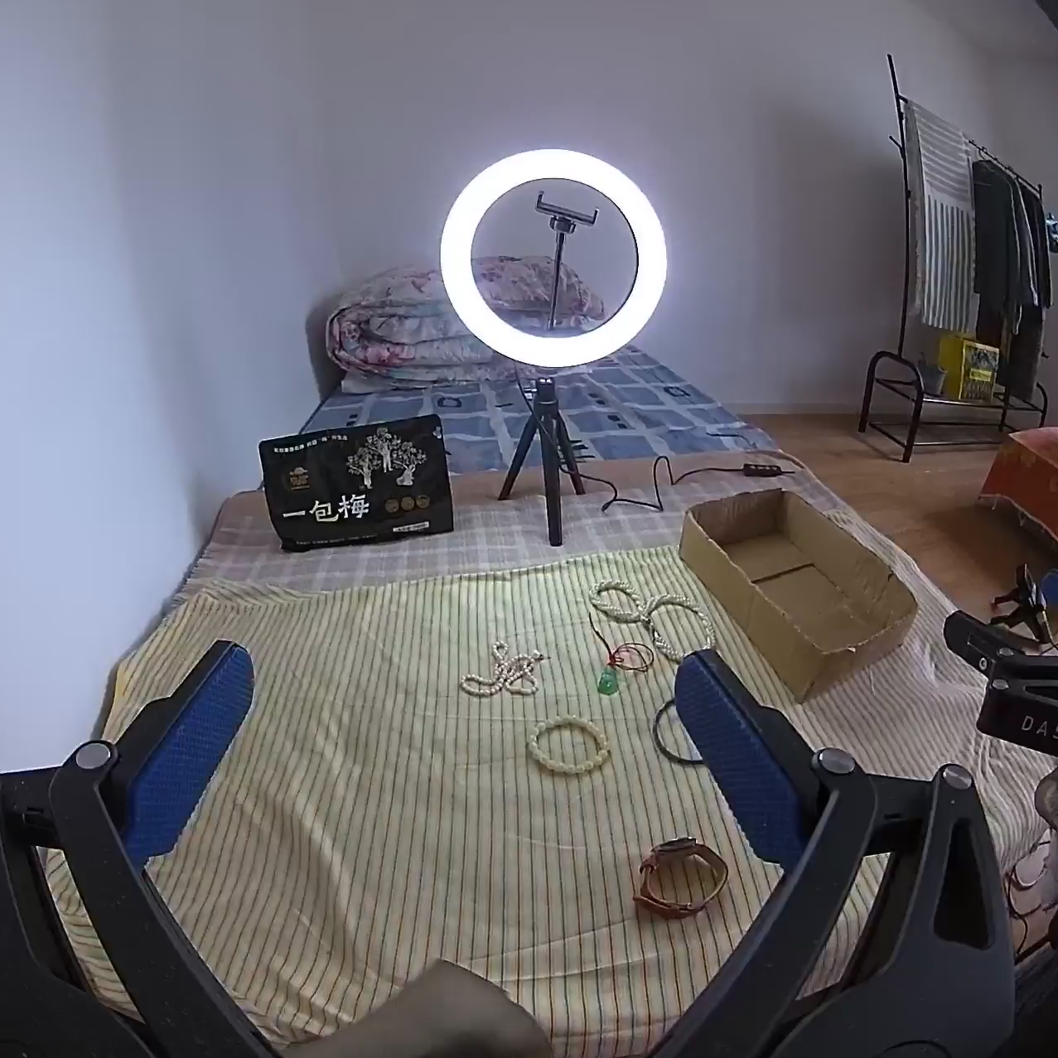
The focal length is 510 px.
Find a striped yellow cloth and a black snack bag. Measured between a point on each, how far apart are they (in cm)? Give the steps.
Striped yellow cloth: pixel (375, 777), depth ≈ 34.9 cm
Black snack bag: pixel (356, 495), depth ≈ 63.2 cm
Gap in the image plane ≈ 23.1 cm
Depth gap = 63.2 − 34.9 = 28.3 cm
Distance = √(gap in the image plane² + depth gap²) = √(23.1² + 28.3²) = 36.5 cm
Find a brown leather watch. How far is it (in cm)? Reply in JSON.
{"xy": [679, 878], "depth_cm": 24.8}
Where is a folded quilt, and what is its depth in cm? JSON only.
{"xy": [408, 329], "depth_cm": 126.6}
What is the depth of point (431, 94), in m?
1.331
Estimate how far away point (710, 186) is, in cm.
146.3
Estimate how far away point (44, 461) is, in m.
0.359
